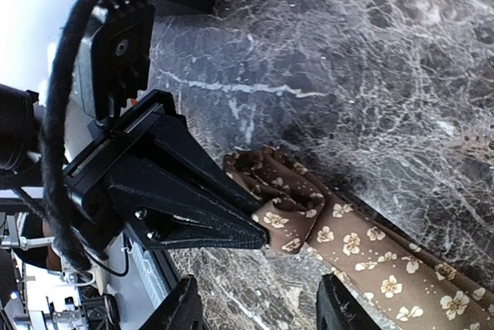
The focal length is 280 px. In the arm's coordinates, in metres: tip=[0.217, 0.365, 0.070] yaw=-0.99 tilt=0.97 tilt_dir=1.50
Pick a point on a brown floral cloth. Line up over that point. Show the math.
Brown floral cloth: at (437, 305)
Spot straight below the gripper: (341, 256)
Offset right in the image ≈ 0.052 m
Offset up in the image ≈ -0.016 m
Image right, in the arm's axes = (cos(yaw), sin(yaw)) = (cos(-0.99), sin(-0.99)) = (0.549, -0.836)
Image up, in the arm's axes = (-sin(yaw), cos(yaw)) = (0.836, 0.549)
Move = offset right × image right + offset up × image up = 0.052 × (0.549, -0.836) + (-0.016) × (0.836, 0.549) = (0.015, -0.052) m
New position = tip + move = (0.217, 0.365) + (0.015, -0.052) = (0.232, 0.313) m
Distance to move = √(0.015² + (-0.052)²) = 0.054 m
Lined up already (within 0.02 m)? 0.054 ≥ 0.02, so no
